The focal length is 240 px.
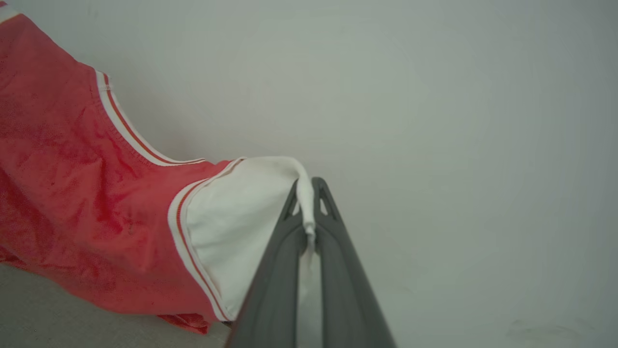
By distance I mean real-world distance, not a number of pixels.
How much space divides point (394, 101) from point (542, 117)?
13.4 cm

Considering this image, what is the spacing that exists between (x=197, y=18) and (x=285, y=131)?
0.498ft

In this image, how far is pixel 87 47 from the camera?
0.979 feet

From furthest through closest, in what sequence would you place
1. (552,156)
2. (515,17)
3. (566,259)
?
(566,259), (552,156), (515,17)

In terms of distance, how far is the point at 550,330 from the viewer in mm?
326

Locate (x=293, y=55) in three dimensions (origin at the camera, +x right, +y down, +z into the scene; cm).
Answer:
(-1.4, -11.9, 24.0)

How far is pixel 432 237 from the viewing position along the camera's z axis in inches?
11.93

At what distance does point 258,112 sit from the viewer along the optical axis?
281 mm

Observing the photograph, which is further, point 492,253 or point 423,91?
point 492,253

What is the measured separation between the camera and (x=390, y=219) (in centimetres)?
30.6

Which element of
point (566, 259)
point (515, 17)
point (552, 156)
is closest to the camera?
point (515, 17)

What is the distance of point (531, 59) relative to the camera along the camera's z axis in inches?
7.47

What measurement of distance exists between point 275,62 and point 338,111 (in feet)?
0.276

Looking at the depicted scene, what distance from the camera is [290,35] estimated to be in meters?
0.232

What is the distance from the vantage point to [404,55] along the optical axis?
0.215 meters

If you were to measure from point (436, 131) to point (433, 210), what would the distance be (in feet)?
0.333

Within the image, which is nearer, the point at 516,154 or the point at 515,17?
the point at 515,17

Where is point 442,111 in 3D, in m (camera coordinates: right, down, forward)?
(0.133, -0.059, 0.229)

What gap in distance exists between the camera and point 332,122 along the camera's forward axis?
10.36 inches

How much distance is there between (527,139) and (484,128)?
0.136 feet

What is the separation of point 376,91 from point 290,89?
92mm

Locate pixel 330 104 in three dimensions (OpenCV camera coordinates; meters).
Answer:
(0.024, -0.073, 0.254)

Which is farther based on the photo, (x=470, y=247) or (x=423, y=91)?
(x=470, y=247)
